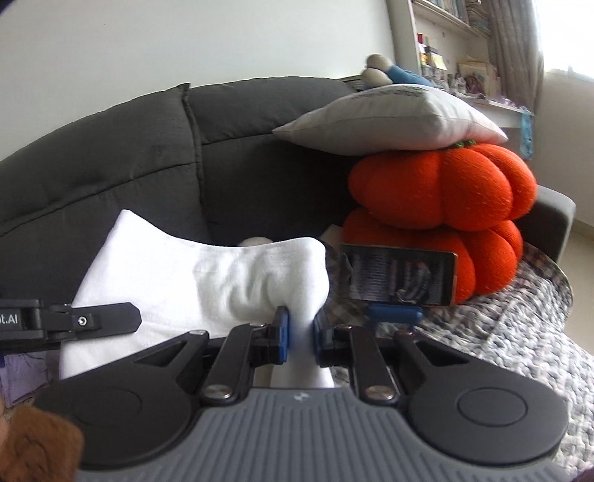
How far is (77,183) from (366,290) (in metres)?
0.582

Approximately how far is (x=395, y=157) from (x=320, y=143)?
0.157 m

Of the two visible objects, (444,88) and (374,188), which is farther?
(444,88)

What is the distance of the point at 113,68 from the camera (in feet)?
1.710

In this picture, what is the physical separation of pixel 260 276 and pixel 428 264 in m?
0.271

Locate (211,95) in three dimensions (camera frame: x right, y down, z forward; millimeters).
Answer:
(-212, -364, 575)

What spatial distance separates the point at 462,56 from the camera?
1.299m

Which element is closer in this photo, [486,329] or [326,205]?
[486,329]

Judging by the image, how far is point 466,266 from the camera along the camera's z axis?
1.229ft

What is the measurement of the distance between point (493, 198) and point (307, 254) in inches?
12.38

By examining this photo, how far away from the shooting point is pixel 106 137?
0.440 meters

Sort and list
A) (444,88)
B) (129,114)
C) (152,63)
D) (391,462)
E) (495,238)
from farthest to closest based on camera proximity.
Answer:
(444,88) → (152,63) → (129,114) → (495,238) → (391,462)

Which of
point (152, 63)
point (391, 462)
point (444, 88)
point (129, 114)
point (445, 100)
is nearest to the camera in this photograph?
point (391, 462)

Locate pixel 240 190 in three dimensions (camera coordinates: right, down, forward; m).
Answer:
(-0.125, -0.119, 0.577)

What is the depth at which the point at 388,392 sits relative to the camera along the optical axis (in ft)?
0.183

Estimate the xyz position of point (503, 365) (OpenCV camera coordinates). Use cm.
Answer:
(27.1, 15.8, 26.5)

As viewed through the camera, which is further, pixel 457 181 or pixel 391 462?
pixel 457 181

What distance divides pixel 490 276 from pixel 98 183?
2.421 feet

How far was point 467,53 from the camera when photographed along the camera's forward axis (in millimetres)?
1318

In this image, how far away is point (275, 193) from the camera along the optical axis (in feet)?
1.949

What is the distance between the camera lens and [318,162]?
0.612m

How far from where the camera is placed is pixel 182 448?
1.51 inches

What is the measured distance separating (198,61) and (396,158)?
2.138ft
